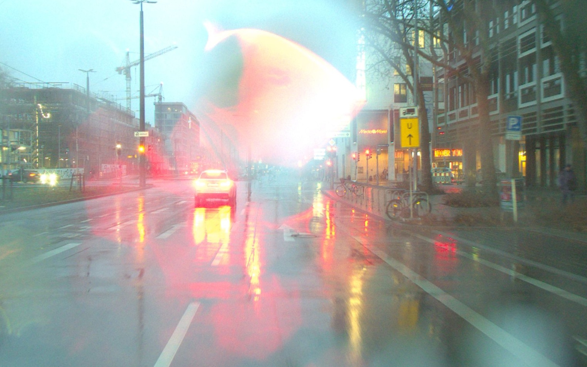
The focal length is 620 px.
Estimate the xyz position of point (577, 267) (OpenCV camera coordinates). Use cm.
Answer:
(481, 136, 1059)

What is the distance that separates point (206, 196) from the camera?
28.9 m

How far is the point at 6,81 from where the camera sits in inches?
985

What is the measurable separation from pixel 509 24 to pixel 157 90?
37105mm

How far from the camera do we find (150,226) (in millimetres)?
50552

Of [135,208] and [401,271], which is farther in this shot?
[135,208]

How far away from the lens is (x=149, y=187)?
50533 millimetres

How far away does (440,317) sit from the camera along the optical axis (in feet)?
63.5

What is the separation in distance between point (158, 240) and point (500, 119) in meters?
37.6

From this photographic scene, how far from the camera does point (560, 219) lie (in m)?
17.3

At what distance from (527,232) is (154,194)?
37.6 meters

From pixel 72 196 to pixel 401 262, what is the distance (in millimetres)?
19225

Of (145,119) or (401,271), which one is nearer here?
(401,271)

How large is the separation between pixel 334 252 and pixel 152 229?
14885 mm

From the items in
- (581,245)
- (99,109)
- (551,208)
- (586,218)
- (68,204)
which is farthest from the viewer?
(99,109)

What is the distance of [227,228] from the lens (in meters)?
29.0

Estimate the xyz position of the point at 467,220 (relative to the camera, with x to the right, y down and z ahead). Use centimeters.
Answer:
(520, 106, 1863)

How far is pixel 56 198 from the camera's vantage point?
1209 inches

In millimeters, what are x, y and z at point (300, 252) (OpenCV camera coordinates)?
(579, 5433, 51341)

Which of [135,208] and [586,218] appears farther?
[135,208]

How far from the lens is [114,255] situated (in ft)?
163

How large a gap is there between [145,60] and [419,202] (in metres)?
34.1

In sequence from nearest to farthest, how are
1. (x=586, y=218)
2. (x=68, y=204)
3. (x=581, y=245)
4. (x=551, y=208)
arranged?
(x=581, y=245) → (x=586, y=218) → (x=551, y=208) → (x=68, y=204)
